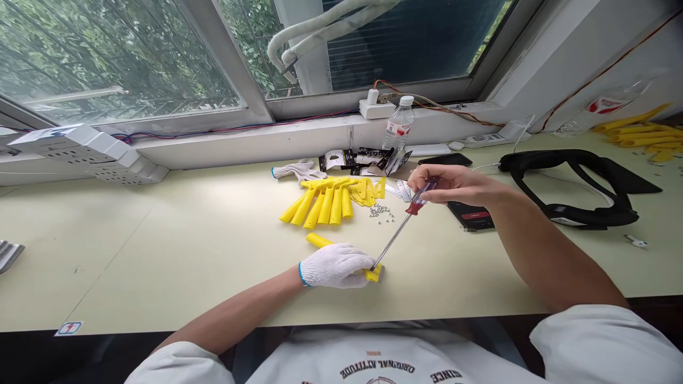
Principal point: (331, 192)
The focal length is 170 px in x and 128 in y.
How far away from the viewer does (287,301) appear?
0.304 m

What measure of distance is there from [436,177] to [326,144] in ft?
1.341

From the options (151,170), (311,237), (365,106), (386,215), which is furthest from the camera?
(151,170)

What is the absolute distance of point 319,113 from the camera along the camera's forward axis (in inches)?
23.58

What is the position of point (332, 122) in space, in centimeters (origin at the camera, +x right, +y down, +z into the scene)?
(0.2, -29.9, 54.3)

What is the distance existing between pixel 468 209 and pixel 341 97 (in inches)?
22.40

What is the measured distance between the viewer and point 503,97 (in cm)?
49.3

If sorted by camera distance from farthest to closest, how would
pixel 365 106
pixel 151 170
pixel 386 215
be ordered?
pixel 151 170 > pixel 365 106 > pixel 386 215

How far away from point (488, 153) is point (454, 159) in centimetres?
17.9

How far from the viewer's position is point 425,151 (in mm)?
587

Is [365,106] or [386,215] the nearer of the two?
[386,215]

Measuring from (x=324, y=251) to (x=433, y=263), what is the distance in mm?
232

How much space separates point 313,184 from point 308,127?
0.247 metres

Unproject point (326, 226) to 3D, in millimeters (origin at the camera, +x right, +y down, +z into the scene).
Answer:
(-15, 116, 437)

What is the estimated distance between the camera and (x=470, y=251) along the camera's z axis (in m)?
0.360

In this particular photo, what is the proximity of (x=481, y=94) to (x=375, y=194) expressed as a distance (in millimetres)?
565

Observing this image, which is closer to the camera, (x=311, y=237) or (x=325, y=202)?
(x=311, y=237)

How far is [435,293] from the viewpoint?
331mm

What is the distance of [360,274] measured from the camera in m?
0.302

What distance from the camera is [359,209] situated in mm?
460

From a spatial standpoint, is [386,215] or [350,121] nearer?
[386,215]

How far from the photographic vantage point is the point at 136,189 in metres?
0.632

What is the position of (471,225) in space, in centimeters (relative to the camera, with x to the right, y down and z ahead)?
(32.5, 10.0, 39.5)
